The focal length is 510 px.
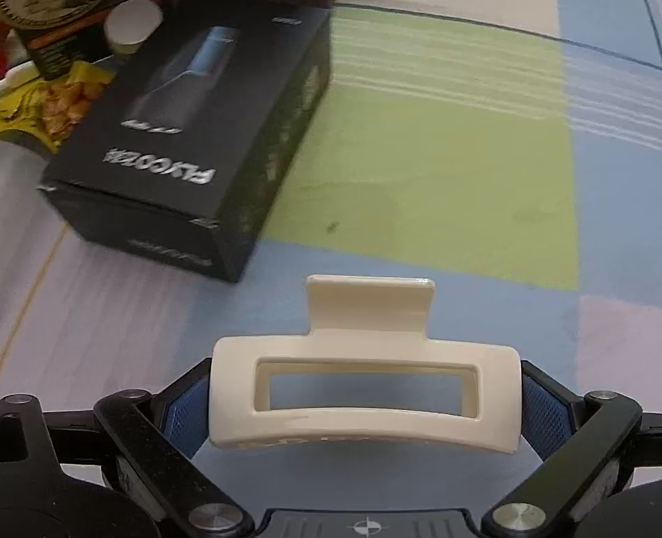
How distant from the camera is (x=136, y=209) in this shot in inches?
6.59

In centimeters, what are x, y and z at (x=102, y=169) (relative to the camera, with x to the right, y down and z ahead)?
(-8.3, -3.5, 17.2)

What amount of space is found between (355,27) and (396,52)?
3.2cm

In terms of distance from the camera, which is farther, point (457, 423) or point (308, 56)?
point (308, 56)

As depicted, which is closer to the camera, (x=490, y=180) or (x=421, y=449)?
(x=421, y=449)

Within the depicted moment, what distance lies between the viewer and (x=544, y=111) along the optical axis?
0.794ft

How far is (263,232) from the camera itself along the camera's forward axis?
210 mm

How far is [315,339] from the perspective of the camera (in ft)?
0.424

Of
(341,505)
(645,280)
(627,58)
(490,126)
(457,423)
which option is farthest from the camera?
(627,58)

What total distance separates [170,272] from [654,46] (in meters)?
0.324

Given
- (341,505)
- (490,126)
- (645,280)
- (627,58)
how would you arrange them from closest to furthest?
(341,505), (645,280), (490,126), (627,58)

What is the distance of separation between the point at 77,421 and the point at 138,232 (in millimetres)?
108

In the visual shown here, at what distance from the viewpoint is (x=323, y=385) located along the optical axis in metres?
0.176

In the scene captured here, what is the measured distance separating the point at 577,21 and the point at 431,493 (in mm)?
294

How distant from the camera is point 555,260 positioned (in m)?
0.201

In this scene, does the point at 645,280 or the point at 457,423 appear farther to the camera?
the point at 645,280

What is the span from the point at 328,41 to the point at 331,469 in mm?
186

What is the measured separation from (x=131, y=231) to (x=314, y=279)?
9.3cm

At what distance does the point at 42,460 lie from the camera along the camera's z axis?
0.215ft

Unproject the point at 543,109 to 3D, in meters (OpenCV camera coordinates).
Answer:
(0.109, -0.082, 0.243)

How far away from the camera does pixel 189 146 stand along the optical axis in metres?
0.176

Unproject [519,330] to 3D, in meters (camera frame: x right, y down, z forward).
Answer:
(0.071, 0.024, 0.186)

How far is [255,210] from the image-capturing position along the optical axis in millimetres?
195
